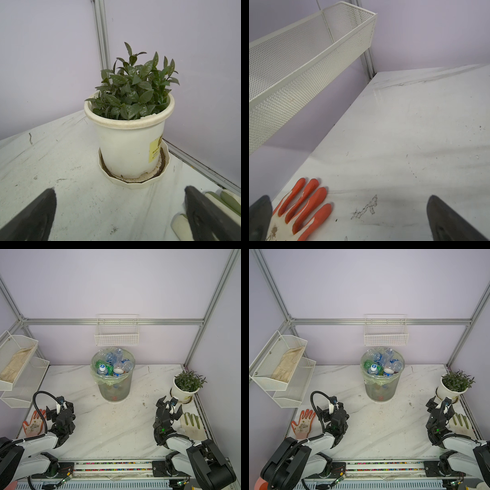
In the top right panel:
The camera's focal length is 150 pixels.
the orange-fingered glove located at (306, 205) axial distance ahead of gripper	9.5 centimetres
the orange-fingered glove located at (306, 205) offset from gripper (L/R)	left: 6.6 centimetres
